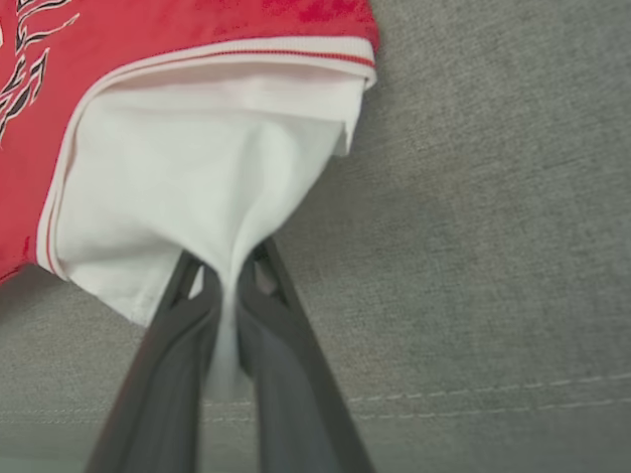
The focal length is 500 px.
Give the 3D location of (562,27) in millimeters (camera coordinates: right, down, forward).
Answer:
(63, -54, 139)

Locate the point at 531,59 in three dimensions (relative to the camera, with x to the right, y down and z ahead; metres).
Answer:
(0.056, -0.047, 0.142)

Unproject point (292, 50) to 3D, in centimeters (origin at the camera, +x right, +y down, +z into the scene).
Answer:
(-0.7, -5.6, 15.0)

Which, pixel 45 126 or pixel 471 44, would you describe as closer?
pixel 471 44

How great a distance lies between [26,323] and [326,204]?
0.187 metres

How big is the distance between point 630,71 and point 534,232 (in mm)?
44

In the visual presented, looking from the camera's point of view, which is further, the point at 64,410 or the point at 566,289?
the point at 64,410

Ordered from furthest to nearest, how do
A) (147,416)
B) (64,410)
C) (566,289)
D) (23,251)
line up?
(64,410), (23,251), (566,289), (147,416)

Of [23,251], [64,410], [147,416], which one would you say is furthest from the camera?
[64,410]

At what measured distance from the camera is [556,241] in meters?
0.140

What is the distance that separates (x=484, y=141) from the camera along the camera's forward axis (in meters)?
0.146

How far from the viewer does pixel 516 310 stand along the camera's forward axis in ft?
0.482

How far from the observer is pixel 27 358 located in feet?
0.827

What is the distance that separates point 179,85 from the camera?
151mm

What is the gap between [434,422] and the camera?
0.544ft

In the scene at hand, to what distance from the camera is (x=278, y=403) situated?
0.067 meters

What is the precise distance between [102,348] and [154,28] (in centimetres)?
14.7

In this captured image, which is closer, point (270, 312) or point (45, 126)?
point (270, 312)

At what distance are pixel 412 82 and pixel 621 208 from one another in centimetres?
6.2

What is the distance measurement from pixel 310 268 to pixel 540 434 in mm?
78

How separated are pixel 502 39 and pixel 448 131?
1.11 inches

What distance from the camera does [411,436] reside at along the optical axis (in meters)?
0.171

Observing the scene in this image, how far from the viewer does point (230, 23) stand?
179mm
